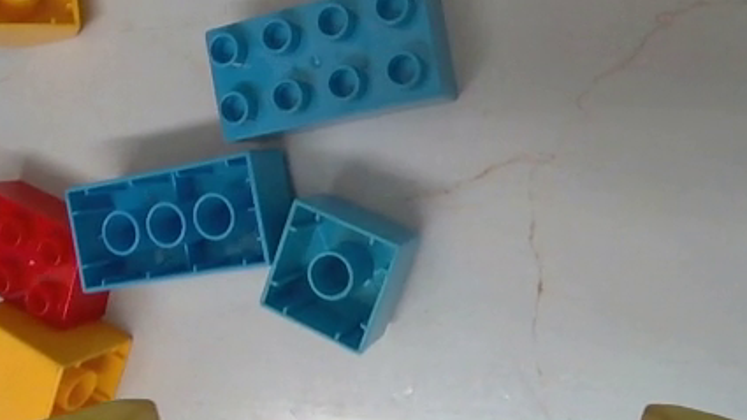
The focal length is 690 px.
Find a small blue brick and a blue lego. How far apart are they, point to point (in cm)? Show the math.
Small blue brick: at (206, 217), depth ≈ 19.4 cm
Blue lego: at (366, 50), depth ≈ 17.7 cm
Offset across the image ≈ 6.3 cm
Depth offset = 19.4 − 17.7 = 1.7 cm
Total distance = √(offset across the image² + depth offset²) = √(6.3² + 1.7²) = 6.5 cm
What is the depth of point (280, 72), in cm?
18.5
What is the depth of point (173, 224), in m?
0.200
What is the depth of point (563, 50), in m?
0.181
